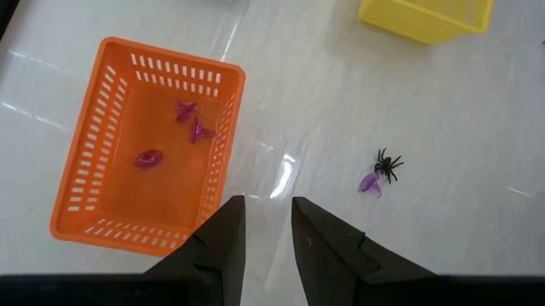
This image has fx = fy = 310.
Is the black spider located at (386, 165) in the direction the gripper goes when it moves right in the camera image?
yes
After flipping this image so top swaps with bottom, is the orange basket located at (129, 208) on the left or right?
left
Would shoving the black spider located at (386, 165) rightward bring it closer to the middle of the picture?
no
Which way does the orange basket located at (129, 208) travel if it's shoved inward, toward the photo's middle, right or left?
right
